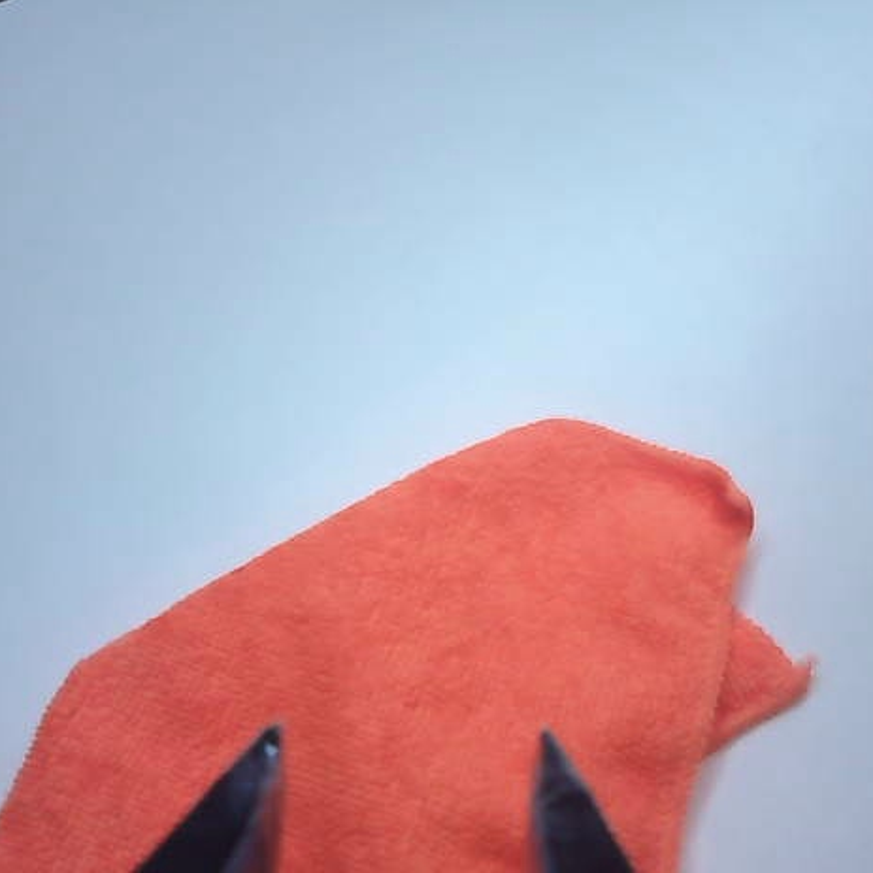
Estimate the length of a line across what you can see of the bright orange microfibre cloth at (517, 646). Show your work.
True size ≈ 16.3 cm
Edge pixels: (106, 646), (777, 646)
Size in the image = 777 - 106 = 671 px
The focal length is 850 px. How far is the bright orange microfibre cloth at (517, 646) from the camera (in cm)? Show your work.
Distance from the camera = focal length * true size / size in the image = 850 * 16.3 / 671 = 20.6 cm
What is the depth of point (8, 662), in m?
0.217
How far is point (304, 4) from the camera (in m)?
0.408
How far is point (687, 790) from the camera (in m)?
0.188
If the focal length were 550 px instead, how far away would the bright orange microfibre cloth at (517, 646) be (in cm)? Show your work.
Distance from the camera = focal length * true size / size in the image = 550 * 16.3 / 671 = 13.4 cm
